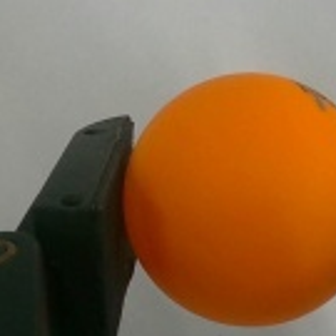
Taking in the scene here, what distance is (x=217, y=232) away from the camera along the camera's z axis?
0.084 metres

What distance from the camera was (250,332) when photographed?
17.4 cm

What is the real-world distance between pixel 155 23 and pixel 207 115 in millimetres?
99

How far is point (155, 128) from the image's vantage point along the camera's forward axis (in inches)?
3.68

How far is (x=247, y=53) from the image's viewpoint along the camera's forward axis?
176 mm

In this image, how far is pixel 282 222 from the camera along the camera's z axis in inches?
3.25

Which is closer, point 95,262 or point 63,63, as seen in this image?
point 95,262

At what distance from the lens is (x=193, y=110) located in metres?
0.091

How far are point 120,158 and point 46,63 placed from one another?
9.8 cm

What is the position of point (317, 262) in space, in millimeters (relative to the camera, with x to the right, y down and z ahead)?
(24, 15, 84)

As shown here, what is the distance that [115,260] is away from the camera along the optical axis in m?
0.086

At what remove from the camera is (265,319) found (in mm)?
89

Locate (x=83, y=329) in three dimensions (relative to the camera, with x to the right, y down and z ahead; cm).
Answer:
(-1.3, 2.4, 8.2)

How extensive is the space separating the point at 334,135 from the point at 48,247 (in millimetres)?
48

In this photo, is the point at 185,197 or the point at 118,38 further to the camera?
the point at 118,38
